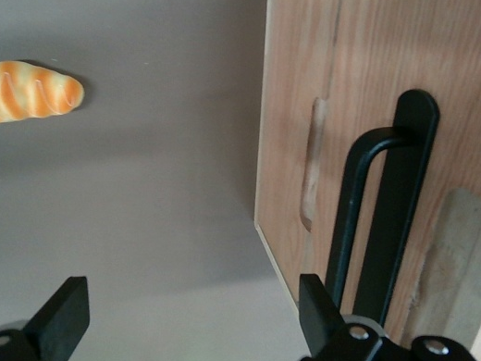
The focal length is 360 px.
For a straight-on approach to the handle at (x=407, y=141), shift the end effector 10.8 cm to the right and 5.3 cm up.
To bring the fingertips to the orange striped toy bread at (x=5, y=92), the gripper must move 19.8 cm to the left, 7.6 cm up and 20.6 cm forward.
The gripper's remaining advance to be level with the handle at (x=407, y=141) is 2.5 cm.
